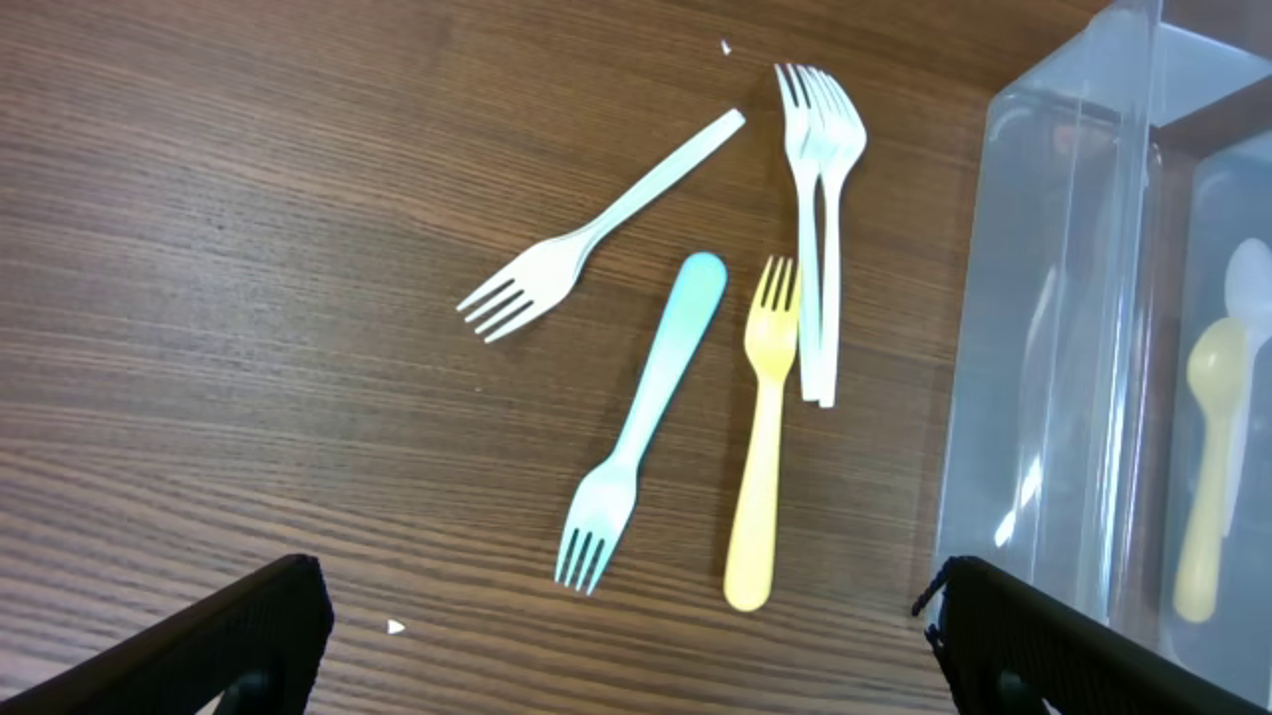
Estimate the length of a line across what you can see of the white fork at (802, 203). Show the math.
True size ≈ 16.0 cm
Edges: (792, 67), (818, 393)
Apparent size = √((818 - 792)² + (393 - 67)²) = 327 px
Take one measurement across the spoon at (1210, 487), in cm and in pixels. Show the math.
True size ≈ 16.2 cm
Edges: (1203, 621), (1220, 321)
Apparent size = √((1220 - 1203)² + (621 - 321)²) = 300 px
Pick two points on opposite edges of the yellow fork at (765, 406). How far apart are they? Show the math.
True size ≈ 16.2 cm
Edges: (747, 611), (778, 259)
Apparent size = √((778 - 747)² + (611 - 259)²) = 353 px
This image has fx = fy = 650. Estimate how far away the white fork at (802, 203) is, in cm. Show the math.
Distance = focal length · true size / apparent size = 650 · 16.0 / 327 = 31.8 cm
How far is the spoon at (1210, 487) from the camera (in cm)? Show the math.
Distance = focal length · true size / apparent size = 650 · 16.2 / 300 = 35.1 cm
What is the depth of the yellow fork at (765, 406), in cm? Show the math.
Distance = focal length · true size / apparent size = 650 · 16.2 / 353 = 29.8 cm
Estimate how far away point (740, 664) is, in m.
0.29
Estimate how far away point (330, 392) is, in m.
0.27
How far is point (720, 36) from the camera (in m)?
0.32
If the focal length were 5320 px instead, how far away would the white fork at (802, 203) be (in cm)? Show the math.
Distance = focal length · true size / apparent size = 5320 · 16.0 / 327 = 260.3 cm
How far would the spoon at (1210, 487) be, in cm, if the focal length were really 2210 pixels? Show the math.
Distance = focal length · true size / apparent size = 2210 · 16.2 / 300 = 119.3 cm
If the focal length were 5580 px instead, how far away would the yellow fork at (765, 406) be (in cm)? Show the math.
Distance = focal length · true size / apparent size = 5580 · 16.2 / 353 = 256.1 cm
